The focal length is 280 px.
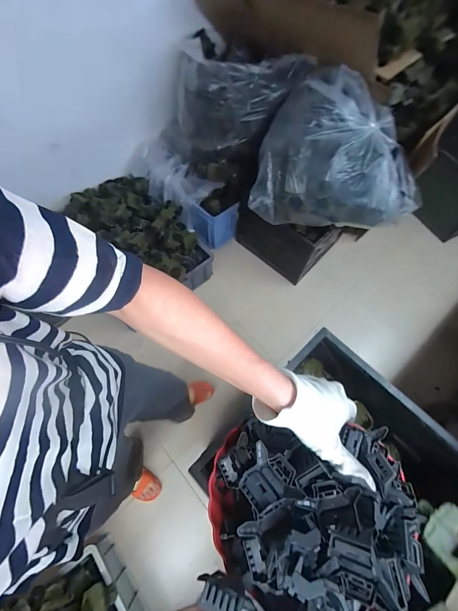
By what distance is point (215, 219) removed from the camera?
4.400ft

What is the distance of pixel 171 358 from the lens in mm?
1208

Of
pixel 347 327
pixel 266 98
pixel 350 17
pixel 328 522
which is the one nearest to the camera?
pixel 328 522

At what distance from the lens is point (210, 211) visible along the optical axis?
1.32 m

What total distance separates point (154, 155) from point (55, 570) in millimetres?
1649

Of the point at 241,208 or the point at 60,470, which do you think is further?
the point at 241,208

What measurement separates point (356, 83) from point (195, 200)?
0.78 meters

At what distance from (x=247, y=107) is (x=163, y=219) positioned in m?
0.58

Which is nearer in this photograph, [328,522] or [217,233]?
[328,522]

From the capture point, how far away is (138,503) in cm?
104.4

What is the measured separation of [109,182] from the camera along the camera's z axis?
1404mm

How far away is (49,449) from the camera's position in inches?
10.73

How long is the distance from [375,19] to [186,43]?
0.68 metres

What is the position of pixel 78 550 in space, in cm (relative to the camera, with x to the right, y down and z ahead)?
(-21.3, 34.9, 39.5)

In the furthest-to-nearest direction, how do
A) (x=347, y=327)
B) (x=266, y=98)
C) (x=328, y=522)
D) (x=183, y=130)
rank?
(x=347, y=327), (x=183, y=130), (x=266, y=98), (x=328, y=522)

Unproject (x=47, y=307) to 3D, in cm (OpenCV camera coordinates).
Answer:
(-14.8, 0.1, 22.7)

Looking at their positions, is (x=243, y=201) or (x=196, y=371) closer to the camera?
(x=196, y=371)

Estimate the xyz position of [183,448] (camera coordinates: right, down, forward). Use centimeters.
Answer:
(-18.2, 57.6, 112.2)

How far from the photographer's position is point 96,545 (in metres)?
0.86

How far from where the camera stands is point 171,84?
4.260 feet

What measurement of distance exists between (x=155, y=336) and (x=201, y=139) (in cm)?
129.1

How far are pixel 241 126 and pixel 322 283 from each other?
1.06 m

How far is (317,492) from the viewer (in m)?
0.30
